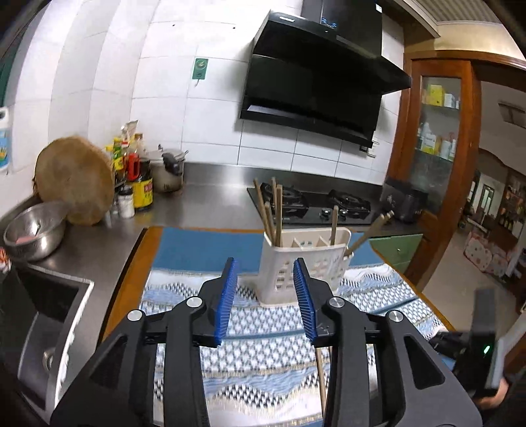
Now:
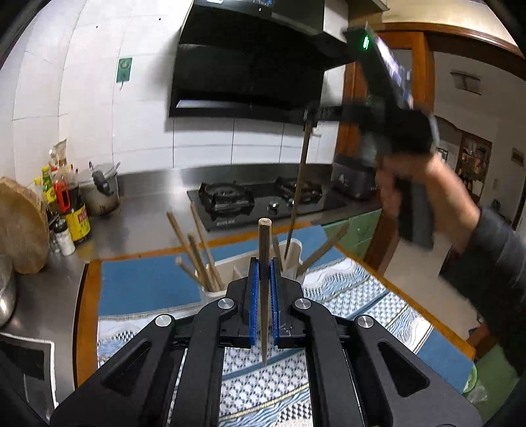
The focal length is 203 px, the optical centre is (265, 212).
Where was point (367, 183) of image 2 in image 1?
[412, 206]
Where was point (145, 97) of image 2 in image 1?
[217, 96]
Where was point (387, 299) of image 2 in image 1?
[415, 304]
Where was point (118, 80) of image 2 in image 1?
[194, 78]
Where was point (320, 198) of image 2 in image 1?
[367, 214]
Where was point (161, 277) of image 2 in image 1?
[219, 248]
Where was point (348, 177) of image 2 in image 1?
[396, 198]
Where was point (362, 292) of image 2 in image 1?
[394, 293]
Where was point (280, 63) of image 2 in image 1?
[342, 83]
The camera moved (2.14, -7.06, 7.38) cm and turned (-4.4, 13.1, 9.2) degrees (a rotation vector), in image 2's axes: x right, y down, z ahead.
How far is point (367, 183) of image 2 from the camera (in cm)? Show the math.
In image 1: (412, 206)
Lens distortion: too large to triangulate
Estimated depth ≈ 108.9 cm
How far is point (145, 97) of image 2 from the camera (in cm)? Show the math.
In image 1: (217, 96)
Lens distortion: too large to triangulate
Estimated depth ≈ 72.4 cm
